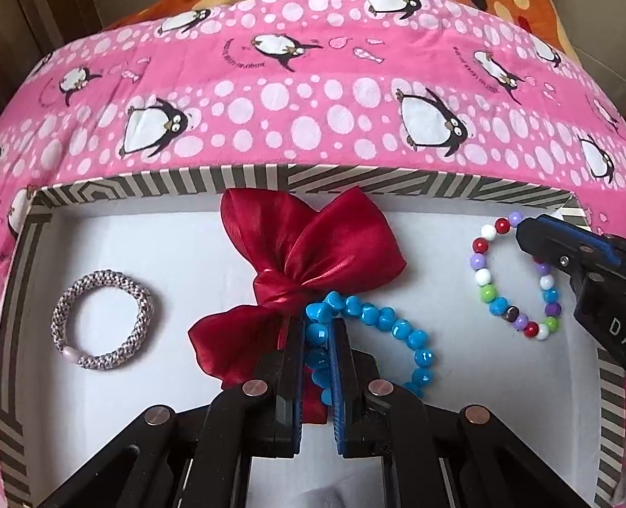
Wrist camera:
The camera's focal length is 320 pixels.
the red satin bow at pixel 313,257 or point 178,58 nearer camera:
red satin bow at pixel 313,257
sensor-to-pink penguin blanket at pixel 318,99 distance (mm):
191
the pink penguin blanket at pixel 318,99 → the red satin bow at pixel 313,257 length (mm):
117
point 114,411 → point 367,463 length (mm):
124
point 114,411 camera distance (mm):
118
